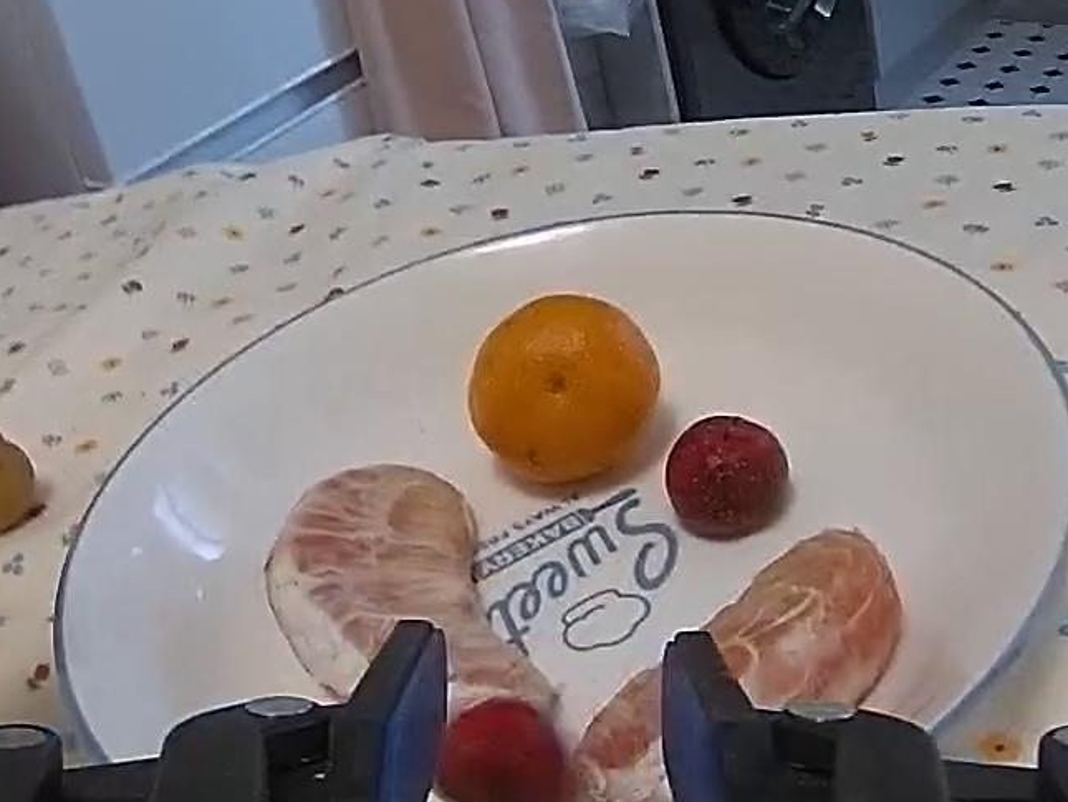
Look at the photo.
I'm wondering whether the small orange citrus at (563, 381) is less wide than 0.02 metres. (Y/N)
N
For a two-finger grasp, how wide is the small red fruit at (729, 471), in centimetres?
Probably around 2.6 centimetres.
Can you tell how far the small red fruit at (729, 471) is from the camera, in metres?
Roughly 0.251 metres.
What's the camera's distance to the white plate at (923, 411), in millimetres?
It's 252 millimetres away.
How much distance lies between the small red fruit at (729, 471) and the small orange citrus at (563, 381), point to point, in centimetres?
About 4.1 centimetres, straight-line.
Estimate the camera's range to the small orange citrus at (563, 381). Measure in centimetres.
I'd say 26.6 centimetres.
